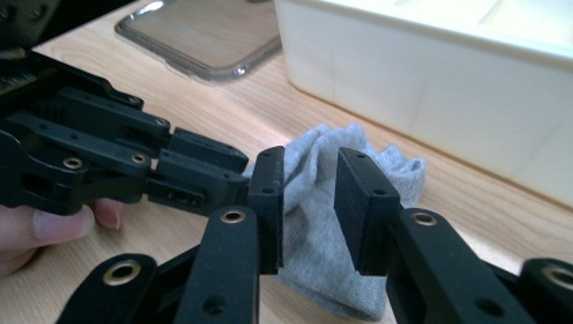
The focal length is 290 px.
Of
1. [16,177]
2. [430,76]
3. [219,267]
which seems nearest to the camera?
[219,267]

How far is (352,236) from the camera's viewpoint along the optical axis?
0.080 metres

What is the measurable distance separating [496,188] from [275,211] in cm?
14.8

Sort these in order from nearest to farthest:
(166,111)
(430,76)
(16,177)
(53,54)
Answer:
1. (16,177)
2. (430,76)
3. (166,111)
4. (53,54)

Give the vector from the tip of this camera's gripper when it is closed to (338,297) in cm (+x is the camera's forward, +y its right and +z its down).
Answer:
(0.1, 1.1, 4.6)

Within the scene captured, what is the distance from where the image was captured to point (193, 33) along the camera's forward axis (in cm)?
30.8

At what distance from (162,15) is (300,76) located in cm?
23.0

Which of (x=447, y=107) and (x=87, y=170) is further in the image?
(x=447, y=107)

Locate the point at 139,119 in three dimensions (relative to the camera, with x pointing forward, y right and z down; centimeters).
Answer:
(14.3, -7.2, -2.1)

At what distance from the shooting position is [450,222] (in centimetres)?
15.1

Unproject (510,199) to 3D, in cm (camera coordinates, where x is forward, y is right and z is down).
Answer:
(15.6, 12.0, 2.0)

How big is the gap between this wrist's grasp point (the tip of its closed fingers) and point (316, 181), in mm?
46

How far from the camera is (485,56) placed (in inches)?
4.81

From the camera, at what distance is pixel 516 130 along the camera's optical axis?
0.135 meters

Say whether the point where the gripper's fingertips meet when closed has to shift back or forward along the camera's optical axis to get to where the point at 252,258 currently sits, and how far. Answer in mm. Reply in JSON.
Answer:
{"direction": "back", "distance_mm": 58}

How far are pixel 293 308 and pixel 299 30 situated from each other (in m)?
0.158

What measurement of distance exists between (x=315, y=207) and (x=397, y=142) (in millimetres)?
80

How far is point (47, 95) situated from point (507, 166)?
225 millimetres

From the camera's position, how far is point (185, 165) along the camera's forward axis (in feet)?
0.412

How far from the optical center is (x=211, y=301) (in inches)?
1.84

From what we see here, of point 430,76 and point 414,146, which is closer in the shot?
point 430,76

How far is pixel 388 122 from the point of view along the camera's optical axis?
0.612 ft

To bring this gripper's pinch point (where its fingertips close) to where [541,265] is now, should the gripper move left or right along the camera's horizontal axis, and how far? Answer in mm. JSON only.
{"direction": "right", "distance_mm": 39}

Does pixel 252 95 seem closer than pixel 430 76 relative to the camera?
No

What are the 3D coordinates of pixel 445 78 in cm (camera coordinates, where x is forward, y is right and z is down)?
(14.1, 7.7, -4.0)

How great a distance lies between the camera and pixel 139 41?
306 mm

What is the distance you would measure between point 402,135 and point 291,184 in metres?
0.087
